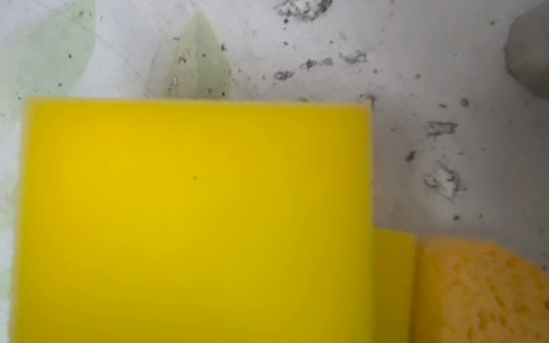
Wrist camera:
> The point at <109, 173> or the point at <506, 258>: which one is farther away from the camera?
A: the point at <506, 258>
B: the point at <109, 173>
A
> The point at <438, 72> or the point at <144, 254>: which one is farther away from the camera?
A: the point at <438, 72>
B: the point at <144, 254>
A
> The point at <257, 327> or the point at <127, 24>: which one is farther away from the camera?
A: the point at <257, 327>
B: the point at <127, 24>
B
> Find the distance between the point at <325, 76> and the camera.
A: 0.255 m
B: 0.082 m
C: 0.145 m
C
